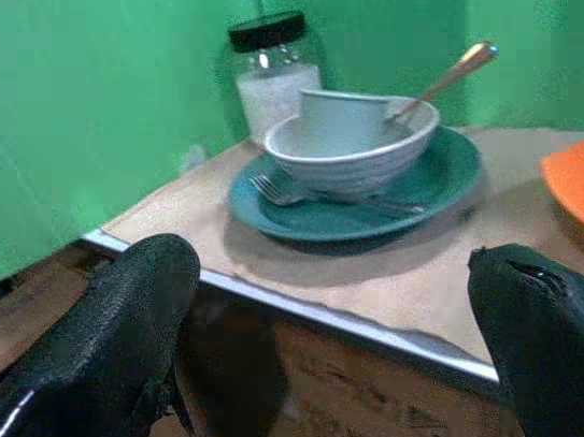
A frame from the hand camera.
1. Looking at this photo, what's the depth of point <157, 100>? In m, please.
0.482m
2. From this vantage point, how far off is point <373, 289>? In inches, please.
11.4in
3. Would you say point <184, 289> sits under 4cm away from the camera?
No
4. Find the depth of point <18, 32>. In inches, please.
15.3in
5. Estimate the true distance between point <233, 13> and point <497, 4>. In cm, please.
29.3cm
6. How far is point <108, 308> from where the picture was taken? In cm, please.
6.7cm
